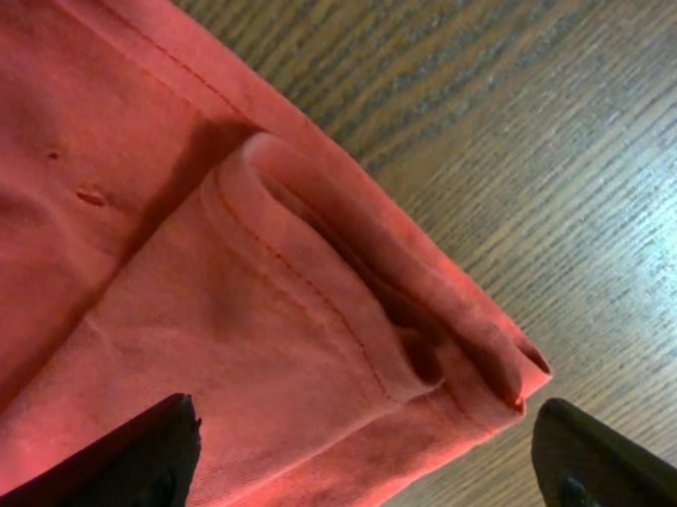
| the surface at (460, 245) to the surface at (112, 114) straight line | 0.08 meters |
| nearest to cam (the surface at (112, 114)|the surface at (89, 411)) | the surface at (112, 114) |
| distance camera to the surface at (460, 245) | 0.10 meters |
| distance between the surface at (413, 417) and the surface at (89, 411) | 0.09 meters |
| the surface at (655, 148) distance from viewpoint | 0.09 meters |
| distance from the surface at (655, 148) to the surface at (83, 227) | 0.13 meters |
